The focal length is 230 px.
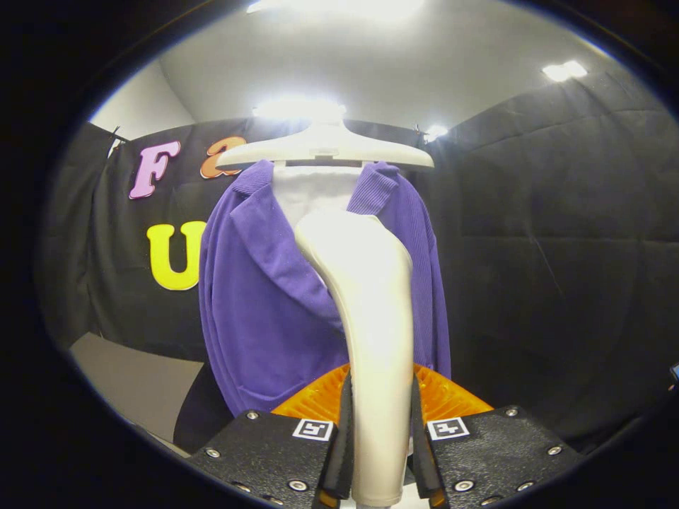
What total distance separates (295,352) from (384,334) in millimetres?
246

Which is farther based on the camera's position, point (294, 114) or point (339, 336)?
point (294, 114)

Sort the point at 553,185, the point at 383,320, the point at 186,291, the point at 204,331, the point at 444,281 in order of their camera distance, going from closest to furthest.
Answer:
the point at 383,320 → the point at 204,331 → the point at 553,185 → the point at 186,291 → the point at 444,281

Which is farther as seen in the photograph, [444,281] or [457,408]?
[444,281]

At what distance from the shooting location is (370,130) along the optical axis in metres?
1.056

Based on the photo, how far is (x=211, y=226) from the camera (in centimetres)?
32.5

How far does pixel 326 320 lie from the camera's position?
0.951 feet

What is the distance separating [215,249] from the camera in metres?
0.316

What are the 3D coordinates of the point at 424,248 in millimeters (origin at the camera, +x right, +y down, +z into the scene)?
(129, -11, 338)

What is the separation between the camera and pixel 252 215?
0.296 metres

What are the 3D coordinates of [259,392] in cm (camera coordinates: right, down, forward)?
(-14.4, 25.3, 30.0)

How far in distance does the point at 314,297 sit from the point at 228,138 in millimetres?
1030

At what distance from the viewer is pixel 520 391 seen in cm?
46.1

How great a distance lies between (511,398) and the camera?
48.8 centimetres

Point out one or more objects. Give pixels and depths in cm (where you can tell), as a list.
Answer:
- garment steamer [368, 311]: 11.8 cm
- hanger [324, 152]

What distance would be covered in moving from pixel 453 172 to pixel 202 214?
108.6 centimetres

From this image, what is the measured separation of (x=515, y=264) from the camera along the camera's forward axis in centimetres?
57.4

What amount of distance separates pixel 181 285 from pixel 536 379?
4.480ft
